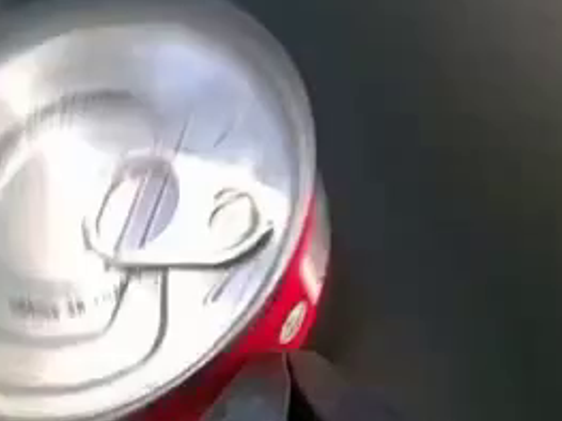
Work out how far the surface at (283, 157) is from the surface at (114, 159). Give it in inches.
1 in

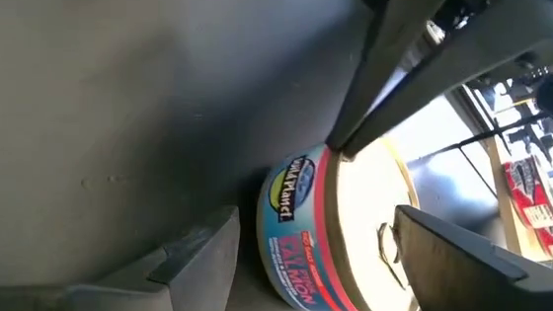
Work out how far the surface at (459, 197) is from the surface at (346, 165). Give it in inches.
12 in

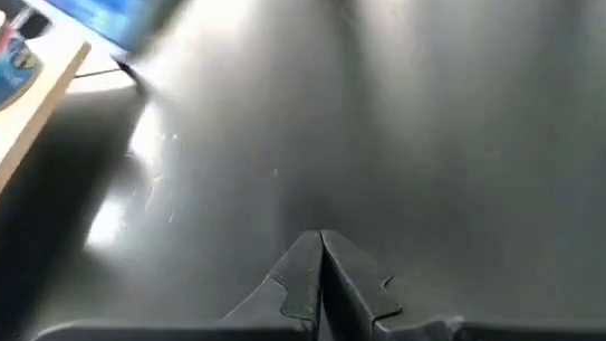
Work out how far the surface at (327, 6) is from the surface at (361, 335). Give it in inches.
12 in

